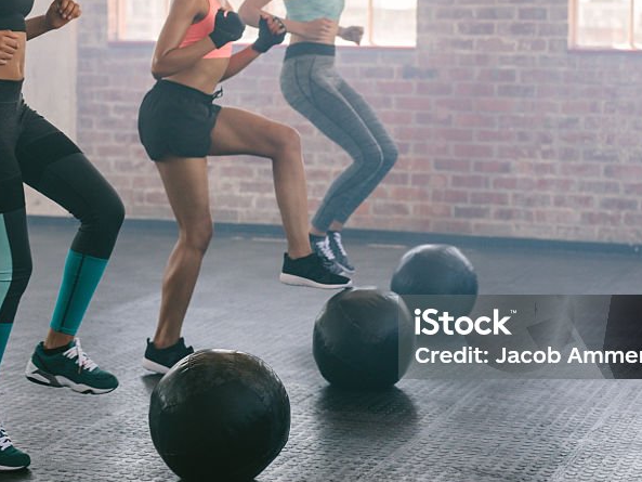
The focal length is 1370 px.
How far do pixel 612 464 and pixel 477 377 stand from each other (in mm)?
1167

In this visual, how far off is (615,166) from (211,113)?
14.1ft

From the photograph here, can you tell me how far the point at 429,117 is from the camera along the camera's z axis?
888cm

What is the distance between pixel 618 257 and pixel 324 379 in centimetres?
401

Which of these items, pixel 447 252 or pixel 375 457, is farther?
pixel 447 252

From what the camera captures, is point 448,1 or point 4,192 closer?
point 4,192

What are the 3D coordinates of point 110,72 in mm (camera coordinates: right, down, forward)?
(-1471, -1183, 9557)

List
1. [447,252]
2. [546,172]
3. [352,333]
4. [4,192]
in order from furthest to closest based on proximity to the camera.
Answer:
[546,172] > [447,252] > [352,333] > [4,192]

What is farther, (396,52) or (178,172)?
(396,52)

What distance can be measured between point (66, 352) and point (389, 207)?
16.3 feet

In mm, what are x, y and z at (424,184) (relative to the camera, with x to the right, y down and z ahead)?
(675, -366, 8933)

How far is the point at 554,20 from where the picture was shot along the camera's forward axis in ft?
28.2

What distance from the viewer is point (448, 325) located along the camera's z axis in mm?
5866

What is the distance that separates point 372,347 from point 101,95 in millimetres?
5420

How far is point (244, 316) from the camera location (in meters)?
6.22

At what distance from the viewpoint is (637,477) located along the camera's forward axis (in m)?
3.74

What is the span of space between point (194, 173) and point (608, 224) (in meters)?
4.47

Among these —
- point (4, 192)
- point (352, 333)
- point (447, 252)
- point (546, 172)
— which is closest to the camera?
point (4, 192)

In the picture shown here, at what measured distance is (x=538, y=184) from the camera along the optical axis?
343 inches

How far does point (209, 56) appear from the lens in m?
4.84

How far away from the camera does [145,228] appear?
9562mm

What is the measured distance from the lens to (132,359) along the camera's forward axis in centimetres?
525

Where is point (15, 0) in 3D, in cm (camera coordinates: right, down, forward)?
(-81, -64, 363)
